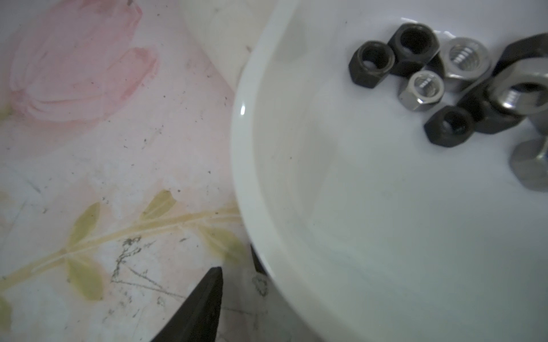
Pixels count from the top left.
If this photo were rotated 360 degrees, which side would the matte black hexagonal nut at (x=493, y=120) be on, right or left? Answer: right
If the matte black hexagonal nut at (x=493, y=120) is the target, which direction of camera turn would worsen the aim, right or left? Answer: left
